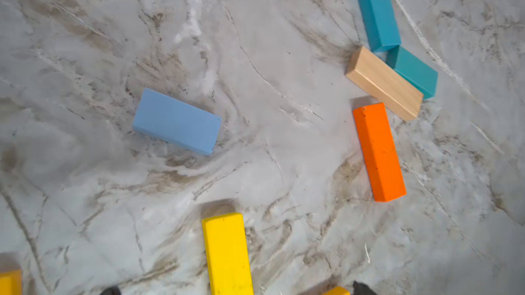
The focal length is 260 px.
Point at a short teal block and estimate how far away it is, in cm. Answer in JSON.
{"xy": [404, 63], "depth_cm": 27.6}
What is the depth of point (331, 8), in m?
0.271
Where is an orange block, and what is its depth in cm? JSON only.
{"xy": [371, 116], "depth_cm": 25.1}
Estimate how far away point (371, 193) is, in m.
0.256
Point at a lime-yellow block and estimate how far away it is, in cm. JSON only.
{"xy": [224, 233], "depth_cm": 19.0}
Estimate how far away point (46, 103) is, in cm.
17.6
